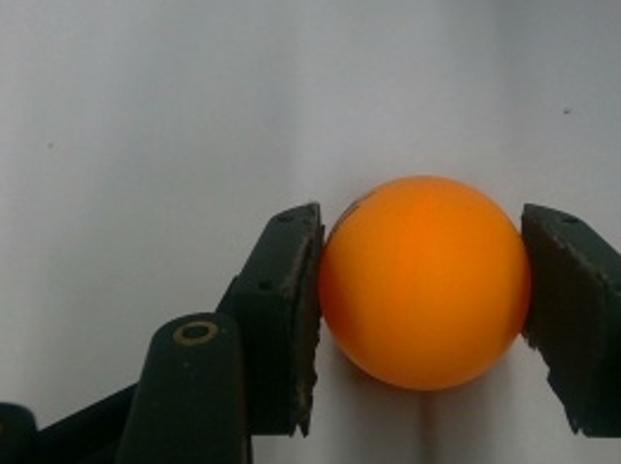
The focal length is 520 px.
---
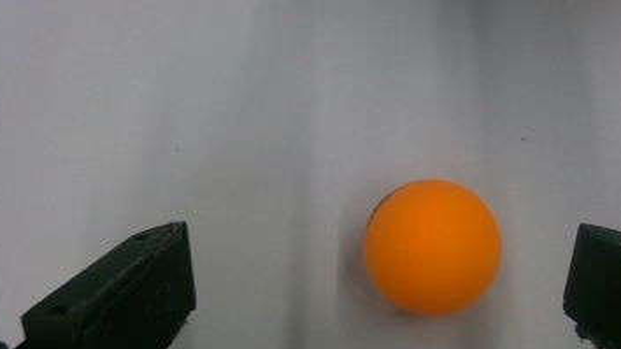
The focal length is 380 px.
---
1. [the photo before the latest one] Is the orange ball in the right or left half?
right
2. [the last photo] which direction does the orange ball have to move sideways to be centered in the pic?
left
